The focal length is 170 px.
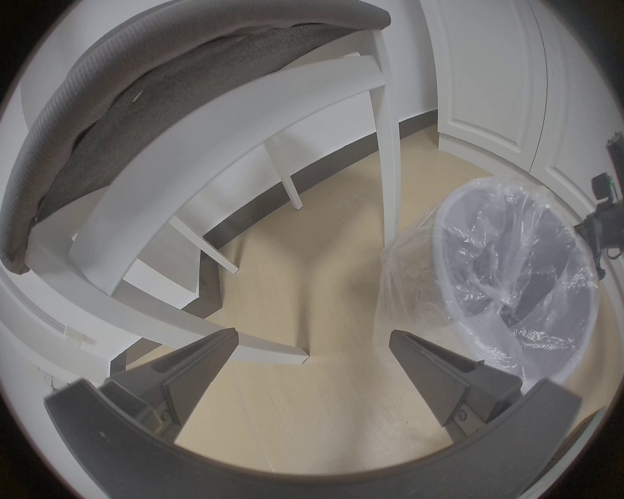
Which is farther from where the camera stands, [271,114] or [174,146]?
[271,114]

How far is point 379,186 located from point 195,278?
68.3 cm

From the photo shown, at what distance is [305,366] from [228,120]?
0.404 m

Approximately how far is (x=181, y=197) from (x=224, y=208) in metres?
0.574

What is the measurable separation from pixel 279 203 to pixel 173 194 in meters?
0.612

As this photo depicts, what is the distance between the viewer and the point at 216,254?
46.9 cm

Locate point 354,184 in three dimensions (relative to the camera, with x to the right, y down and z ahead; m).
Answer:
(0.165, -0.250, 0.608)

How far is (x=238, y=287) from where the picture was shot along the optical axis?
1.661ft

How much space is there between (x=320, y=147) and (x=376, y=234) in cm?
40.8

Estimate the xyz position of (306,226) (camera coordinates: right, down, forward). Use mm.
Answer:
(-18, -77, 560)

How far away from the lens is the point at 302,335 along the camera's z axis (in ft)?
1.178

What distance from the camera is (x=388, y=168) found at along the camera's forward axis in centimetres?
23.3

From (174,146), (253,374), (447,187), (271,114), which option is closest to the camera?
(174,146)

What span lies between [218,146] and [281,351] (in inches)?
10.68

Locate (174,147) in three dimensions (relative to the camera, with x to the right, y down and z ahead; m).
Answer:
(-0.071, -0.052, 0.063)

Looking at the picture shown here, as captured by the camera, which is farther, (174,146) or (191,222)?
(191,222)

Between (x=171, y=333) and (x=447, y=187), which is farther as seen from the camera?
(x=447, y=187)

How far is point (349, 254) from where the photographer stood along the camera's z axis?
1.450ft

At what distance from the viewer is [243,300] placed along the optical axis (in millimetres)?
469

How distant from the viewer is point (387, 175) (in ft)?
0.804

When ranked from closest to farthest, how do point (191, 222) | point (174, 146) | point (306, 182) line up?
point (174, 146)
point (191, 222)
point (306, 182)

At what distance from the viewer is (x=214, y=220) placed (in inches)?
23.08

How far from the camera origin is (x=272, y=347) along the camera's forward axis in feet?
0.739
